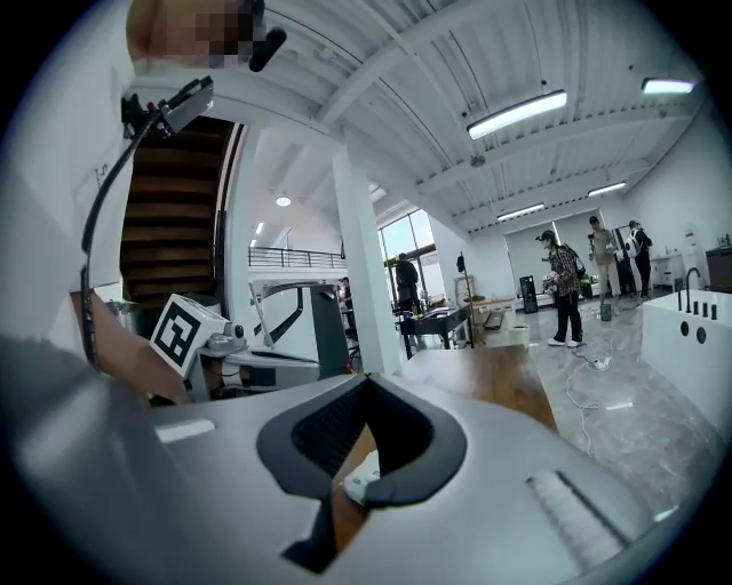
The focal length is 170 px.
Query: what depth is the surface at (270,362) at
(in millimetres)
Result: around 151 millimetres
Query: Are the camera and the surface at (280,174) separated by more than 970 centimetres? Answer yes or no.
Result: no
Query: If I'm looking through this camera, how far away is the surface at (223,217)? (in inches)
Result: around 76.7 inches
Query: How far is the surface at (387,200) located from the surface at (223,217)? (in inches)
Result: around 236.2 inches
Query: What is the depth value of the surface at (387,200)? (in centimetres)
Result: around 653.3 centimetres
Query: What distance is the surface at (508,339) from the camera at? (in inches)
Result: around 97.1 inches
